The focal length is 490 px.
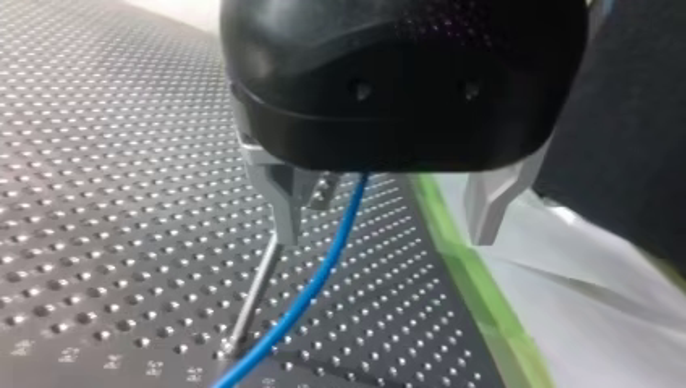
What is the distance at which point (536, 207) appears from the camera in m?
0.770

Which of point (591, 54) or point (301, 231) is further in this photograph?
point (591, 54)

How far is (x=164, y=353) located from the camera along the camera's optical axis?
0.855 feet

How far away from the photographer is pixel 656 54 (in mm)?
725

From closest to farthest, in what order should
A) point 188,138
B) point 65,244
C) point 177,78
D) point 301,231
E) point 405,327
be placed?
point 65,244
point 405,327
point 301,231
point 188,138
point 177,78

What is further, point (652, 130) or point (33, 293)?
point (652, 130)

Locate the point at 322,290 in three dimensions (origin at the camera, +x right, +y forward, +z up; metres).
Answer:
(-0.019, 0.357, -0.059)

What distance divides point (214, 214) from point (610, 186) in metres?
0.653

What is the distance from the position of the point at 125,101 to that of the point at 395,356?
1.164 feet

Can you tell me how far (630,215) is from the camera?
2.527ft

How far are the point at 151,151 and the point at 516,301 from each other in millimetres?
354

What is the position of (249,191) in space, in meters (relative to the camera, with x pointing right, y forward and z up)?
(-0.086, 0.430, 0.016)

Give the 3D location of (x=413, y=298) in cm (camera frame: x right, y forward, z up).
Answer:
(5.2, 39.8, -7.2)

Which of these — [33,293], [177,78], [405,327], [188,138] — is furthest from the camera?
[177,78]

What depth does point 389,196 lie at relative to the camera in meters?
0.539

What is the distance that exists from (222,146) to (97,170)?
0.435ft

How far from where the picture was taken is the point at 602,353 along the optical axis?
44.3cm

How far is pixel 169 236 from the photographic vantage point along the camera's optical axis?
33.8cm

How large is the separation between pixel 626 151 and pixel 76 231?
2.471 feet

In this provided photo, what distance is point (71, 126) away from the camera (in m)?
0.406

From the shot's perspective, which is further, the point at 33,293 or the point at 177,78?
the point at 177,78

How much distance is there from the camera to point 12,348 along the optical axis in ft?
0.751

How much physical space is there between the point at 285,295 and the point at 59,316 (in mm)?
135
